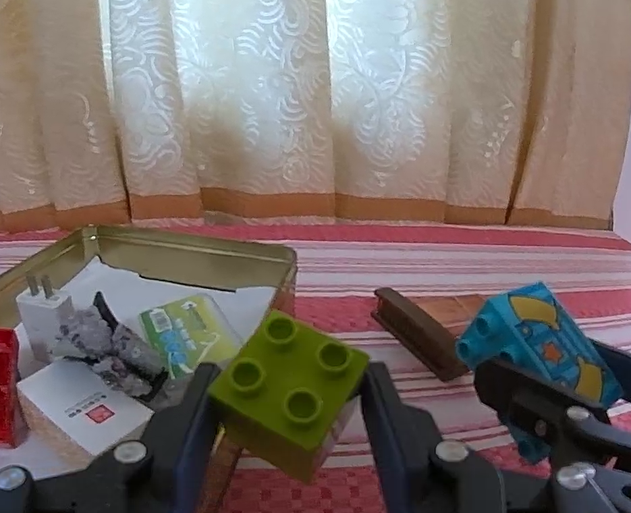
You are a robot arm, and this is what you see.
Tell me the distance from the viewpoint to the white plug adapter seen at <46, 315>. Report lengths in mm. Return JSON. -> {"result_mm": 207}
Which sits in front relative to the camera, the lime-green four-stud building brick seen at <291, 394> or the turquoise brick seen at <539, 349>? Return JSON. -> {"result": "lime-green four-stud building brick"}
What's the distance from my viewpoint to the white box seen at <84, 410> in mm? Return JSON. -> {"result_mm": 162}
